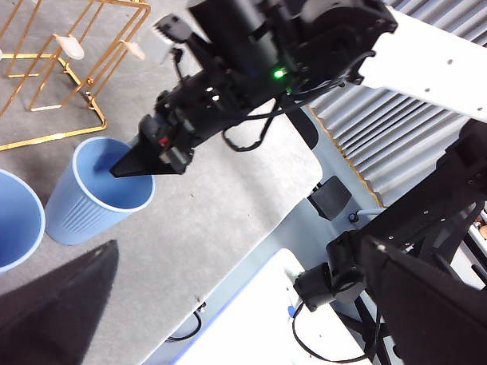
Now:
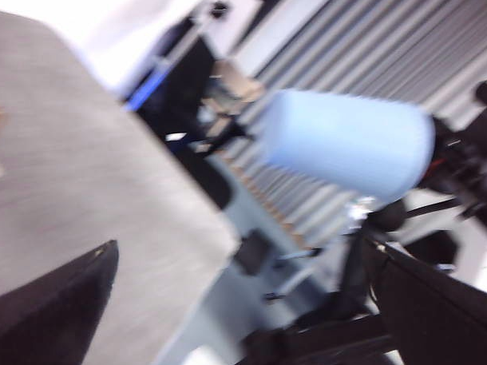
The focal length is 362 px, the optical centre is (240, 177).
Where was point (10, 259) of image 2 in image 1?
hidden
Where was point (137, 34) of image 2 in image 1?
out of view
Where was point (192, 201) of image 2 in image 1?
[286, 128]
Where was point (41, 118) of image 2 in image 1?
hidden
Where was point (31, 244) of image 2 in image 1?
hidden
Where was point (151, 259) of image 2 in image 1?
[249, 169]
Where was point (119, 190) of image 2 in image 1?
hidden
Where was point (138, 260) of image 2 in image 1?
[239, 167]
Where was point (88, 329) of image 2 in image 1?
on the gripper
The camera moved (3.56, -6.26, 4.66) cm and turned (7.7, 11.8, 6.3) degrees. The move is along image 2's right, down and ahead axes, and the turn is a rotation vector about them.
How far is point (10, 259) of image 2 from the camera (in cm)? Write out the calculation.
In image 1: hidden, so can't triangulate
Estimated depth: about 46.4 cm
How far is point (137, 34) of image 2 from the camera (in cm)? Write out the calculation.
In image 1: out of view, so can't triangulate
Estimated depth: about 138.0 cm
